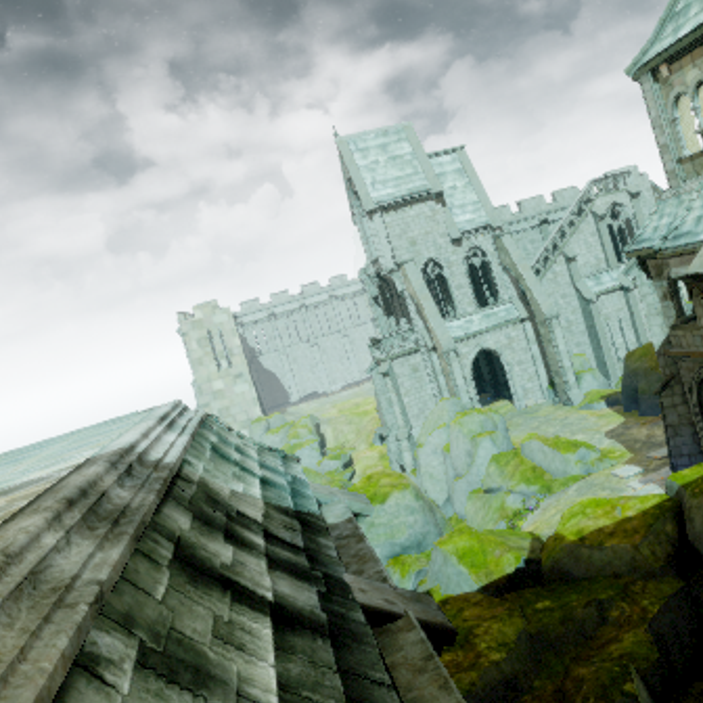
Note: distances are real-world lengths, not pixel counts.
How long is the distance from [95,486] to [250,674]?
5.54 feet

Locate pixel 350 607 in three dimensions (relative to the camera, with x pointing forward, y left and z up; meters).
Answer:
(5.02, -0.03, -1.83)

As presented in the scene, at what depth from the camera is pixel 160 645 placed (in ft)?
9.83

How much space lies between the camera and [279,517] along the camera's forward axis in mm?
6705

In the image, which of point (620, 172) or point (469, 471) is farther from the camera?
point (620, 172)

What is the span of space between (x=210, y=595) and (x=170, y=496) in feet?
4.41

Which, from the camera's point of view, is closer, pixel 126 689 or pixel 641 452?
pixel 126 689

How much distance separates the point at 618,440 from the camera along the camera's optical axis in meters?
31.2

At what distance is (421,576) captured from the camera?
50.0 feet

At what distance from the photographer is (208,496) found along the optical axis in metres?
5.86

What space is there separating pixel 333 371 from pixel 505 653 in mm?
69559

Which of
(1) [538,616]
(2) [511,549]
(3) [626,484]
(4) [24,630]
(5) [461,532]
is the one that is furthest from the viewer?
(3) [626,484]

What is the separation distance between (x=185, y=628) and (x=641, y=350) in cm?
3624

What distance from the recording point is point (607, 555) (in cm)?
1186

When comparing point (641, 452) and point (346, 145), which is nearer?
point (641, 452)

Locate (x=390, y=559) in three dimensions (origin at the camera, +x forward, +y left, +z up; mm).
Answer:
(15953, -1008, -4791)

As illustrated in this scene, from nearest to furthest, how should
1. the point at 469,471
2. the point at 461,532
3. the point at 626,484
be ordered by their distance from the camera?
the point at 461,532 → the point at 626,484 → the point at 469,471

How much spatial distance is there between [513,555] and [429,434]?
26256mm

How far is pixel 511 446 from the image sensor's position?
3435 cm

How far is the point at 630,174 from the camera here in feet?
153

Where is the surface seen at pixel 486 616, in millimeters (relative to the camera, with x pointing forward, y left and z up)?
(11275, -2313, -4368)

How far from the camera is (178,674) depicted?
289cm

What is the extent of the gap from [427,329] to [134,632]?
41.3 metres
